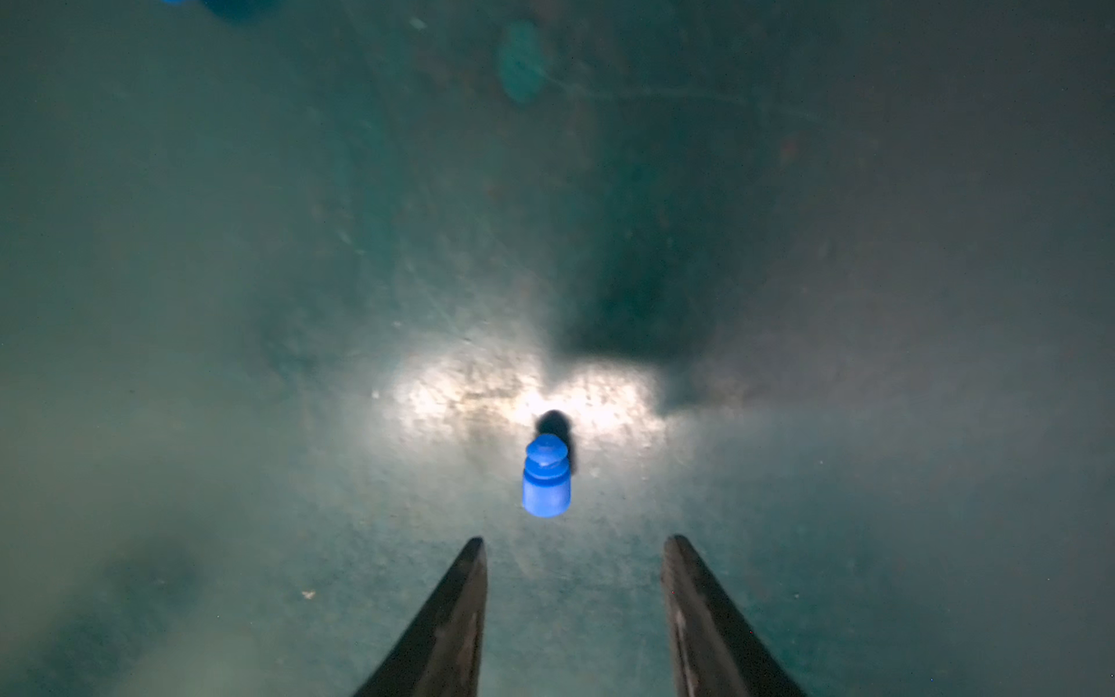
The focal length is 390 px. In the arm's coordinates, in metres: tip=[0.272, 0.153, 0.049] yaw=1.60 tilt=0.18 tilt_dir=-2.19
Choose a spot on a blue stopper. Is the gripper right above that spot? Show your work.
Blue stopper: pixel (547, 492)
Where the gripper would land: (589, 463)
Gap right in the image ~ -0.012 m
Gap up in the image ~ -0.005 m
Image right, in the arm's axes = (cos(yaw), sin(yaw)) = (cos(1.60), sin(1.60)) = (-0.029, 1.000)
Image up, in the arm's axes = (-sin(yaw), cos(yaw)) = (-1.000, -0.029)
Move = gap right * image right + gap up * image up = -0.012 * (-0.029, 1.000) + (-0.005) * (-1.000, -0.029) = (0.005, -0.012) m
New position = tip + move = (0.272, 0.153) + (0.005, -0.012) = (0.277, 0.141) m
Distance to move = sqrt(0.005**2 + (-0.012)**2) = 0.013 m
Lined up (within 0.02 m)? 0.013 < 0.02, so yes
